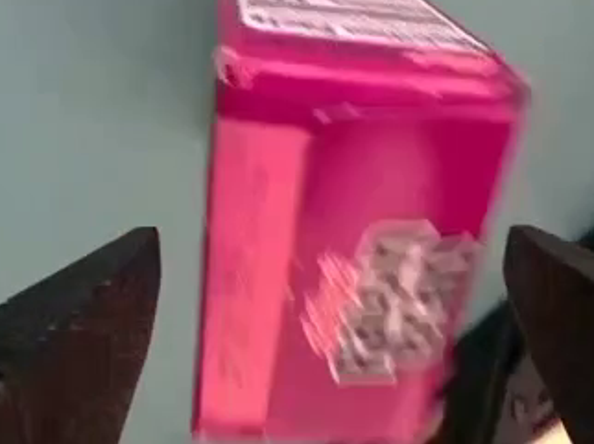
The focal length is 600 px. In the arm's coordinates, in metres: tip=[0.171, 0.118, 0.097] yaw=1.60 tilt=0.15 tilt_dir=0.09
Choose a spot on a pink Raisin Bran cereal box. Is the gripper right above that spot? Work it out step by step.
Pink Raisin Bran cereal box: pixel (371, 102)
Going straight down, the gripper lands at: (352, 258)
Error right in the image ≈ -0.001 m
Error up in the image ≈ 0.038 m
Image right, in the arm's axes = (cos(yaw), sin(yaw)) = (cos(1.60), sin(1.60)) = (-0.029, 1.000)
Image up, in the arm's axes = (-sin(yaw), cos(yaw)) = (-1.000, -0.029)
Move = error right × image right + error up × image up = -0.001 × (-0.029, 1.000) + 0.038 × (-1.000, -0.029) = (-0.038, -0.002) m
Target = tip + move = (0.171, 0.118) + (-0.038, -0.002) = (0.133, 0.116) m
Distance to move = √((-0.038)² + (-0.002)²) = 0.038 m
Lined up (within 0.02 m)? 0.038 ≥ 0.02, so no
